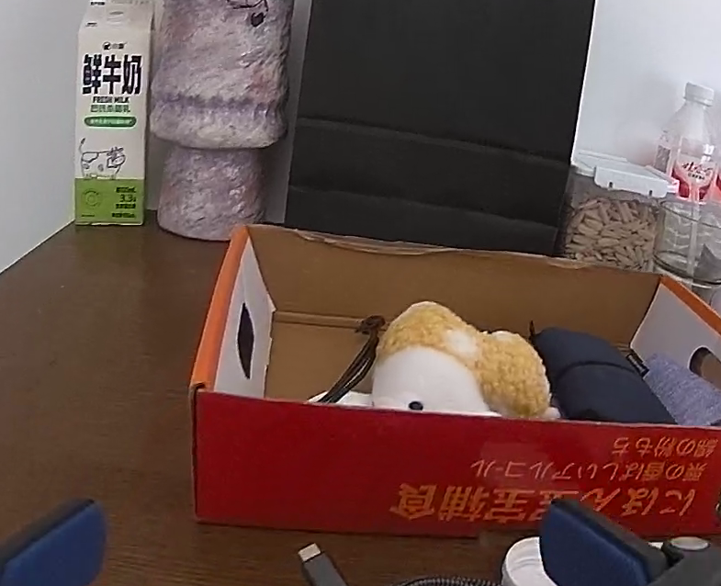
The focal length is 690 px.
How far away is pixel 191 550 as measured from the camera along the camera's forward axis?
274mm

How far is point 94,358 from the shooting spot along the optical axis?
0.42 metres

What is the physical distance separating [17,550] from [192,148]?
1.855ft

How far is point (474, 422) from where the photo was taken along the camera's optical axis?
0.891ft

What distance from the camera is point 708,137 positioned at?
0.66 metres

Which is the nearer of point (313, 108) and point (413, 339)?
point (413, 339)

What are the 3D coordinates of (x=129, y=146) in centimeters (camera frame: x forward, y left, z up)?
(63.8, 22.4, 14.6)

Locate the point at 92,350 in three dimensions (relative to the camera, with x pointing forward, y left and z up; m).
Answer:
(0.426, 0.176, -0.036)

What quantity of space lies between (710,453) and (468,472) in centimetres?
12.2

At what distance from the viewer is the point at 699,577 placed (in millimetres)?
81

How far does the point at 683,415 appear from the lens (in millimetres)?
393

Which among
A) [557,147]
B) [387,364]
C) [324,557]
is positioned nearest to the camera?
[324,557]

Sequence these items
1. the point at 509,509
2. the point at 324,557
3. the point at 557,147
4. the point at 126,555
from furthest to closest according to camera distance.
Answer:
the point at 557,147, the point at 509,509, the point at 126,555, the point at 324,557

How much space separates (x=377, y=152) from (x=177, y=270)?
20.7 centimetres

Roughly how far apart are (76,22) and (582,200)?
0.57m

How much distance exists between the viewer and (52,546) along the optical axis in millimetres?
104

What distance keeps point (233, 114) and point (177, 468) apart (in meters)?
0.37

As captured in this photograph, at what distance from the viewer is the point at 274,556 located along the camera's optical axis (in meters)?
0.28

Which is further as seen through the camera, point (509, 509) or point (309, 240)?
point (309, 240)

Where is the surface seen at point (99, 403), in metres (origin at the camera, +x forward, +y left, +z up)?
(0.370, 0.149, -0.063)

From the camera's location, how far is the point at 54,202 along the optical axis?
0.76 meters

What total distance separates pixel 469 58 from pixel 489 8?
5.0 cm

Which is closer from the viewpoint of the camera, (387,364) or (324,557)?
(324,557)
